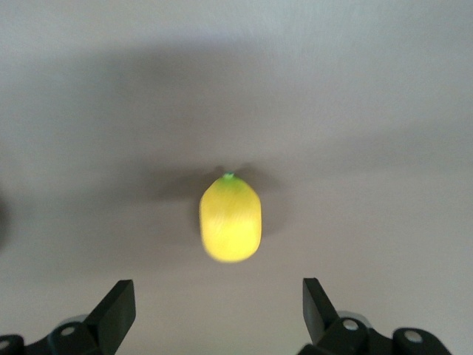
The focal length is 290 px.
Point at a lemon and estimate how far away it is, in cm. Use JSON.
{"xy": [230, 217], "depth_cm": 26.5}
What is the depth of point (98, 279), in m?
0.366
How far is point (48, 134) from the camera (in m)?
0.279
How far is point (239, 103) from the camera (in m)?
0.267
